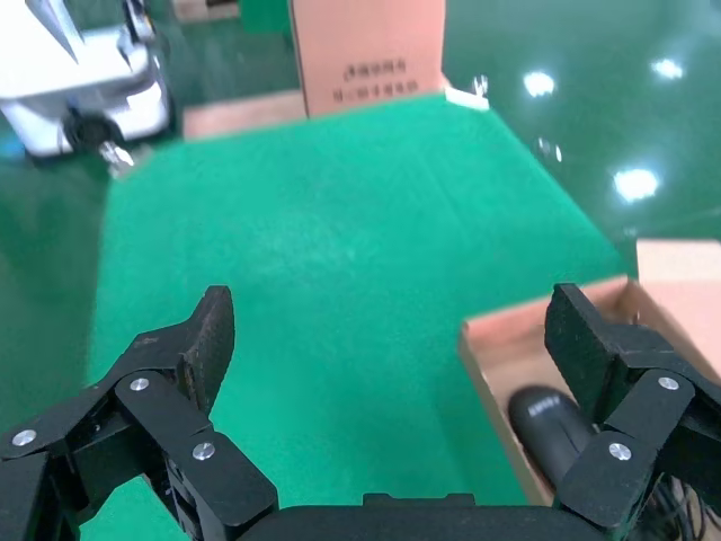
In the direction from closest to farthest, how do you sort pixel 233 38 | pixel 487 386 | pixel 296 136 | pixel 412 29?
pixel 487 386 < pixel 296 136 < pixel 412 29 < pixel 233 38

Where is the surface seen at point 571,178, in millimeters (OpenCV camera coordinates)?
(730, -317, 1694)

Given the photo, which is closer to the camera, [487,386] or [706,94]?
[487,386]

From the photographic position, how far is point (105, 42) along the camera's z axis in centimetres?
200.3

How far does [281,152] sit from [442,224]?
279mm

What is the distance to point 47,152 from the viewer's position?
2162mm

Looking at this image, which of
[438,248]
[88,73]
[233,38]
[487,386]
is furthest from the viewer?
[233,38]

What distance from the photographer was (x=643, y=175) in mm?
1676

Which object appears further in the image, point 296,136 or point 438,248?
point 296,136

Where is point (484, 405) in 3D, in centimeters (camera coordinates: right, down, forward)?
(11.4, 12.3, 44.7)

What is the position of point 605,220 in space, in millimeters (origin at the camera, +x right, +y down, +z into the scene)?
(780, -160, 1558)

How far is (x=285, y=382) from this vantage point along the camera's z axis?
0.477 metres

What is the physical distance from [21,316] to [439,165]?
1622mm

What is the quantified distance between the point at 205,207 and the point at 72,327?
1268 mm

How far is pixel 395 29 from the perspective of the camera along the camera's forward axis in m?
1.367

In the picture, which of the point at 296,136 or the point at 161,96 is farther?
the point at 161,96

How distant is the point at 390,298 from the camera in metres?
0.544

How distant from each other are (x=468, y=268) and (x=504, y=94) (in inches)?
67.35

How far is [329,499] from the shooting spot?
1.314ft

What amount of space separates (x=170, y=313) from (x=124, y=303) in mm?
59

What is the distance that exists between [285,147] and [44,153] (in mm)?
1935

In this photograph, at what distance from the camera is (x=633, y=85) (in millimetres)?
2044

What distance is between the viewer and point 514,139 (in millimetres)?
736
